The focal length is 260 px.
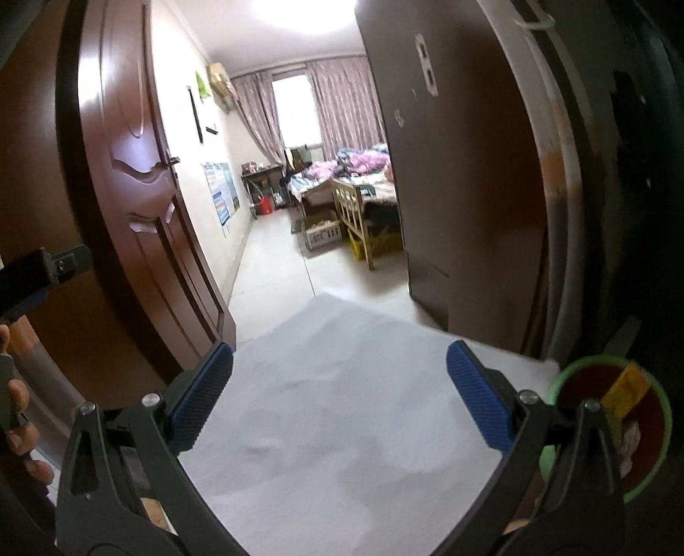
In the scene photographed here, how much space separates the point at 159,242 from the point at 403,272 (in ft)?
4.262

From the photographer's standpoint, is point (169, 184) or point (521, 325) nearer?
point (521, 325)

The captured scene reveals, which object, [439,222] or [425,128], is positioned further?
[439,222]

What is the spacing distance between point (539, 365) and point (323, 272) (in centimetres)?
155.5

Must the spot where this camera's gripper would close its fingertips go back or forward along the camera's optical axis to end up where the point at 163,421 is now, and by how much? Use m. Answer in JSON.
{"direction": "back", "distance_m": 0.075}

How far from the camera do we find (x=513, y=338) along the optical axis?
431 millimetres

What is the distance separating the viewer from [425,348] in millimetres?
428

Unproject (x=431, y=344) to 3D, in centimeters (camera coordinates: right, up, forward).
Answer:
(16.2, -13.1, 43.2)

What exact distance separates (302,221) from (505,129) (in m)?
1.983

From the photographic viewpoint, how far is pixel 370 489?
23.3 cm

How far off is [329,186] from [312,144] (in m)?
2.360

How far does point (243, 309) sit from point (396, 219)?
43.17 inches

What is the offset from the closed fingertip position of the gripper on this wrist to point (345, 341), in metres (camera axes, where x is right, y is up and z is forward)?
(0.009, -0.099, 0.364)

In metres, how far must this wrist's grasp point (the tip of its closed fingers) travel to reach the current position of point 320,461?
0.265

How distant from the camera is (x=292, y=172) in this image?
13.459 feet

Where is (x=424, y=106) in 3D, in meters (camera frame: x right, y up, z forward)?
(0.248, 0.479, 0.636)

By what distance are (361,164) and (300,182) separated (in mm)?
776

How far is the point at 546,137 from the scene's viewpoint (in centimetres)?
20.8

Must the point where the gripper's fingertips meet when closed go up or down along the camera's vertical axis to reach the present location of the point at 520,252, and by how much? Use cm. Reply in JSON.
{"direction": "up", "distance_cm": 6.6}

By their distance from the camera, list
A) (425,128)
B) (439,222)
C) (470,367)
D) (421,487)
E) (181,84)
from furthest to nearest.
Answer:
(181,84)
(439,222)
(425,128)
(421,487)
(470,367)

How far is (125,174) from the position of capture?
52.7cm

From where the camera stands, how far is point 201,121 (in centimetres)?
194.9

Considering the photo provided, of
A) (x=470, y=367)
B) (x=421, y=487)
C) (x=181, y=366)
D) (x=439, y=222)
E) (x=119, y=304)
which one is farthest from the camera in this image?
(x=439, y=222)

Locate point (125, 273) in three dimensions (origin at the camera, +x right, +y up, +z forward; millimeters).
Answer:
(-489, -6, 452)

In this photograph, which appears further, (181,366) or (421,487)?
(181,366)

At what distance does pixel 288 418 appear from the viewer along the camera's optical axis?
0.352 metres

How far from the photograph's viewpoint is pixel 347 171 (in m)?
2.319
